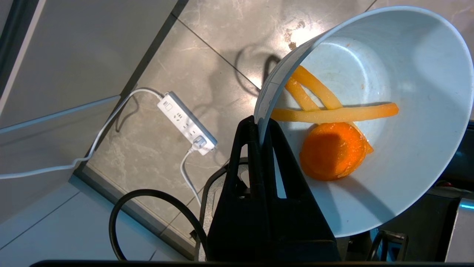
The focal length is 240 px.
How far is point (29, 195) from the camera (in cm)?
61.1
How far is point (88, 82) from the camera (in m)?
0.48
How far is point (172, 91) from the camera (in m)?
0.74
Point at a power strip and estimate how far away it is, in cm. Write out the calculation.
Location: (176, 112)
Edges: (163, 97), (211, 150)
Size in the image = √((211 - 163)² + (150 - 97)²) = 72 px
Real size ≈ 21.4 cm
Depth = focal length · real size / size in the image = 240 · 21.4 / 72 = 71.3 cm
